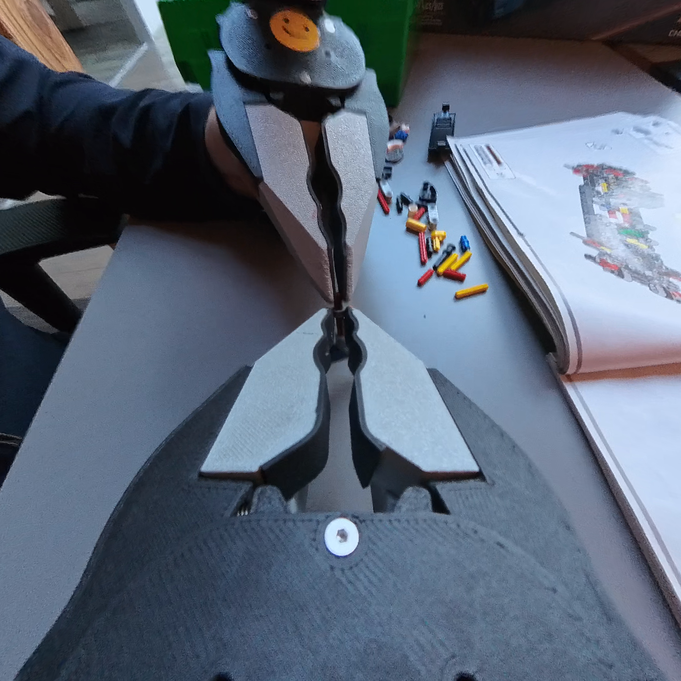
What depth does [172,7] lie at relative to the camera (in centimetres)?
30.8

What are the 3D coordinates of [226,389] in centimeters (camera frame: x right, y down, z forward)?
(-3.4, 1.5, 8.6)

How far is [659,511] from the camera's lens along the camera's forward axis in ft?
0.421

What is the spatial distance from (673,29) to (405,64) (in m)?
0.333

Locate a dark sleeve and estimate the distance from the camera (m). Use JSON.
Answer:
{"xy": [92, 147], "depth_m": 0.242}

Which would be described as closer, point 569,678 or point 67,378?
point 569,678

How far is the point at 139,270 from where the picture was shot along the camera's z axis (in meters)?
0.250

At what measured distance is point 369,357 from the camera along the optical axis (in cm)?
10.0

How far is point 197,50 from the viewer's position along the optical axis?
33.6 centimetres

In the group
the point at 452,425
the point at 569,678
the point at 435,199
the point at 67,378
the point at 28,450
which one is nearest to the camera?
the point at 569,678

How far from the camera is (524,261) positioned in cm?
18.8

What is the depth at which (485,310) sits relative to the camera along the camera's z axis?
19.5cm

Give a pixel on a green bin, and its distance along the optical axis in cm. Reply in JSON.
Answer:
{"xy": [383, 44], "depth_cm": 29.7}

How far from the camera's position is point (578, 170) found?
243 mm

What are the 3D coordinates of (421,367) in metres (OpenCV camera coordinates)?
(0.027, 0.009, 0.096)

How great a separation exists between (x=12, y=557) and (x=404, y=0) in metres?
0.500

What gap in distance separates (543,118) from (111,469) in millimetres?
488

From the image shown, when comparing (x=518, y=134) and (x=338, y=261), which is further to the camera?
(x=518, y=134)

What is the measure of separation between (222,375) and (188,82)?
412mm
